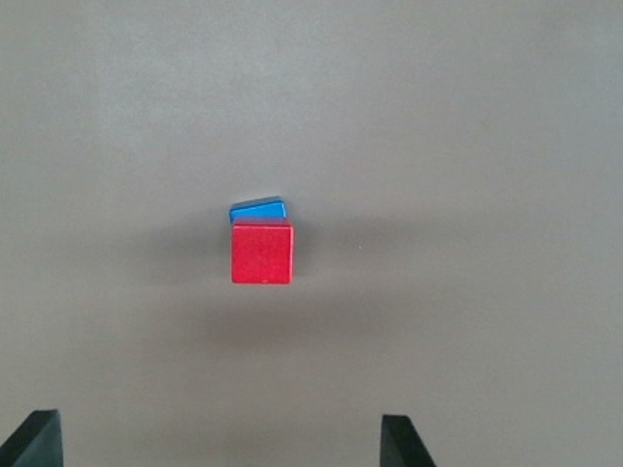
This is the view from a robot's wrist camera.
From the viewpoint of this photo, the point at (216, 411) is 56 centimetres away.
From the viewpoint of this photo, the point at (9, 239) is 51 centimetres away.
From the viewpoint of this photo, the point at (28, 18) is 48 centimetres away.
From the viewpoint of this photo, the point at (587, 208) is 57 centimetres away.
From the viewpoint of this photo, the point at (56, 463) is 14 centimetres away.
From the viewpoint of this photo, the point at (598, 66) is 54 centimetres away.
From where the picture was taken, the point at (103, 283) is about 53 centimetres away.
